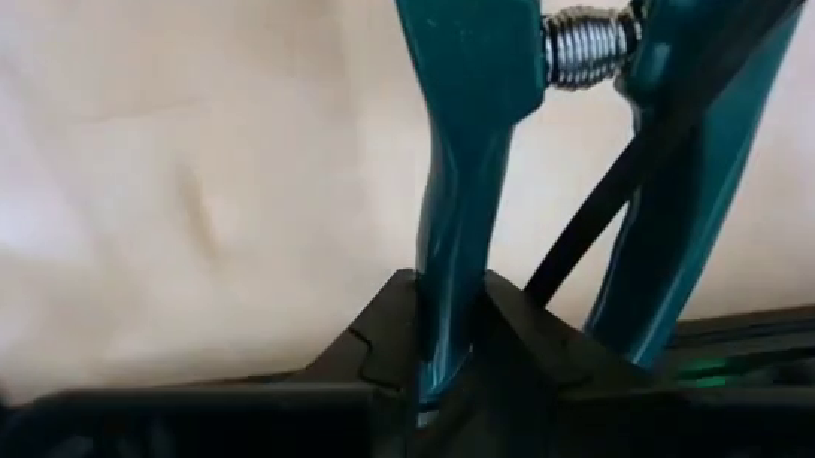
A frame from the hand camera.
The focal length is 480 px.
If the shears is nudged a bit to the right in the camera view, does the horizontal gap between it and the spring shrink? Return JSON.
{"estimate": "yes"}

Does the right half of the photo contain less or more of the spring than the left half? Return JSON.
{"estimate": "more"}

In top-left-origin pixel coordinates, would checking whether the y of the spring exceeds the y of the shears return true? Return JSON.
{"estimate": "no"}

